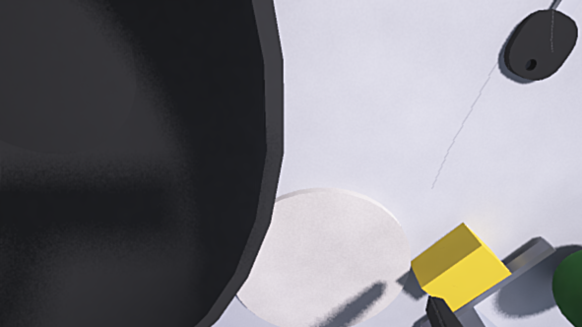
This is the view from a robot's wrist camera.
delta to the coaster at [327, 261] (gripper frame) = right: 0.5cm; up: 0.3cm; forward: 2.1cm
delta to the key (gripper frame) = right: 7.8cm; up: 9.7cm; forward: 2.5cm
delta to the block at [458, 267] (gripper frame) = right: 6.1cm; up: 0.9cm; forward: 1.1cm
